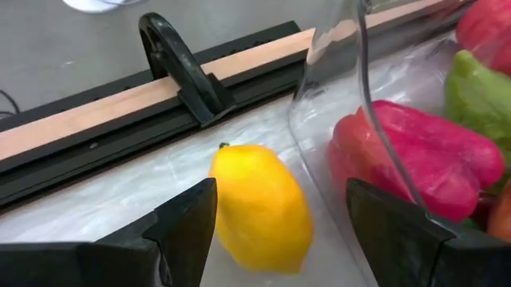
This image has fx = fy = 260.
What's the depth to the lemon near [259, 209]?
approximately 11.2 centimeters
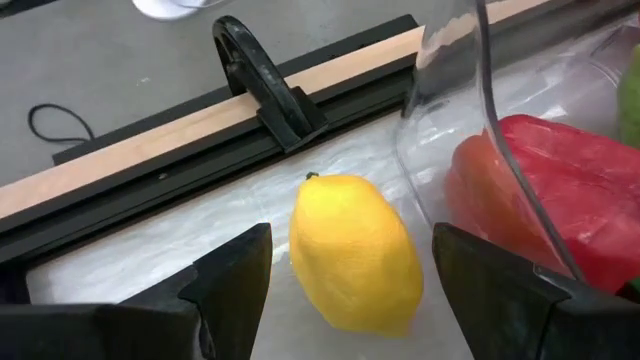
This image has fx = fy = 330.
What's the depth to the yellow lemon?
approximately 10.9 centimeters
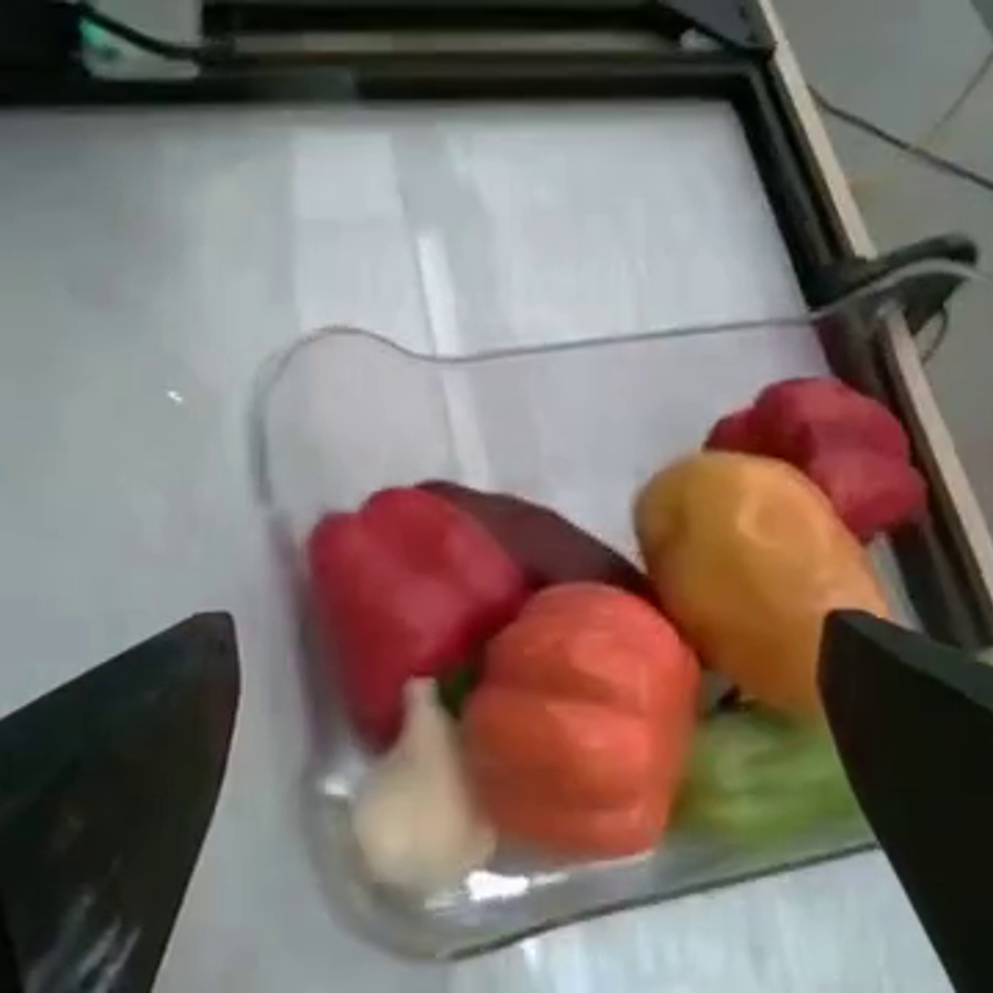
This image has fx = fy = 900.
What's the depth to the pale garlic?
approximately 25.1 centimeters
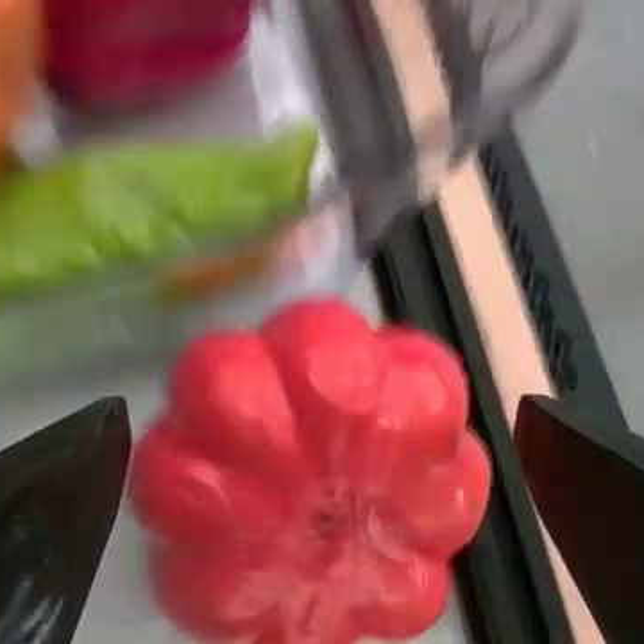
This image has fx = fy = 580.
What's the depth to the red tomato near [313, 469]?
approximately 10.1 centimeters
